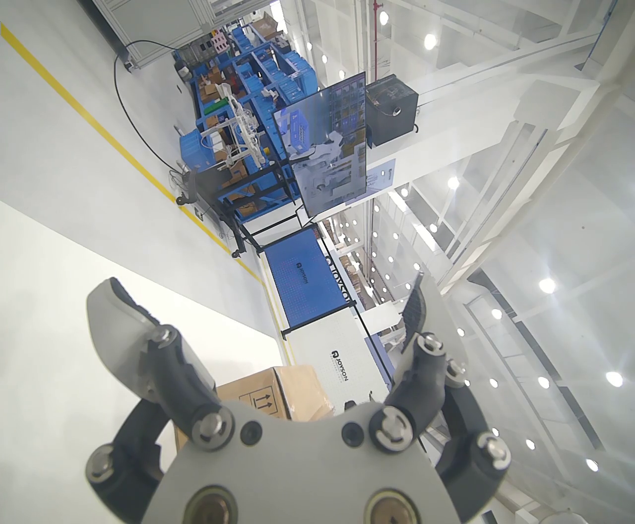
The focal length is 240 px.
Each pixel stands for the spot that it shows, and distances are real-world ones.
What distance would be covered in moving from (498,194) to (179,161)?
16.435ft

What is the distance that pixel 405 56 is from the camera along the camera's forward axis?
163.31 inches

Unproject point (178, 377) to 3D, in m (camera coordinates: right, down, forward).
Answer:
(-0.036, 0.032, 0.067)

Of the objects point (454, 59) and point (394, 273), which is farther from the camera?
point (394, 273)

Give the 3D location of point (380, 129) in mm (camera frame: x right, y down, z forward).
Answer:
(1026, -1830, 3128)

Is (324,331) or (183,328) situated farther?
(324,331)

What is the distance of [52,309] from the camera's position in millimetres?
224

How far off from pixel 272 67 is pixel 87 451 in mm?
5164

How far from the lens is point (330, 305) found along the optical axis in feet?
11.072

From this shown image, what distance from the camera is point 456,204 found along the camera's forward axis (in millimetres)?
4844

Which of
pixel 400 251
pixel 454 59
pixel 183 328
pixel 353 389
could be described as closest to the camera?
pixel 183 328

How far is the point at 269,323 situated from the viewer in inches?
123.20

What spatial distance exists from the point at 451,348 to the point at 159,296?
43.9cm

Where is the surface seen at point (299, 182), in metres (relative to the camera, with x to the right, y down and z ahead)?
(-0.047, -0.907, 2.564)

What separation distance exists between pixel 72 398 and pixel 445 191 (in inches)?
230.03

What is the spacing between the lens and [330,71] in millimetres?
5083

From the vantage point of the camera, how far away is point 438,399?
0.219 ft

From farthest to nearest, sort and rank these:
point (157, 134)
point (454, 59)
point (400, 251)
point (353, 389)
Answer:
point (400, 251) > point (454, 59) > point (353, 389) > point (157, 134)

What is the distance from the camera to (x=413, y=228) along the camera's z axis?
225.83 inches

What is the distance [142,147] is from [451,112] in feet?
12.378

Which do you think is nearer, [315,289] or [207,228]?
[207,228]

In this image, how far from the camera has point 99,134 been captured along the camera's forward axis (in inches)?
53.72

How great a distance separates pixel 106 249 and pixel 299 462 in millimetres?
1441
